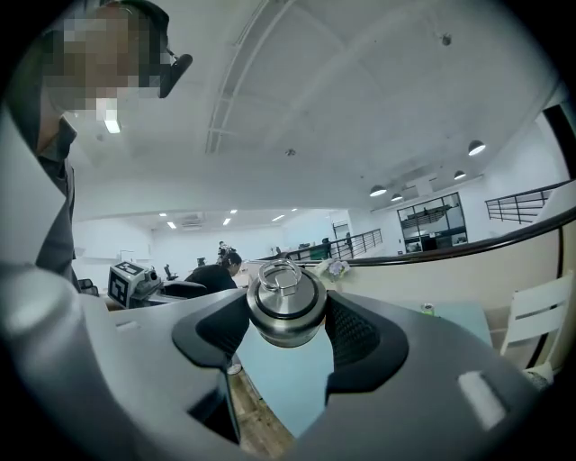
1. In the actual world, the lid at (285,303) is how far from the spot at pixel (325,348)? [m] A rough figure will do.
about 0.6 meters
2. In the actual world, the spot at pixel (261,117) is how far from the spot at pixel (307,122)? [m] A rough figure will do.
about 0.9 meters
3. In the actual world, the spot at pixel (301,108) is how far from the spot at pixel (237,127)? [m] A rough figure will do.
about 1.3 meters
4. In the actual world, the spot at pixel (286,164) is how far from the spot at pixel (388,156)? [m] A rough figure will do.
about 3.4 meters
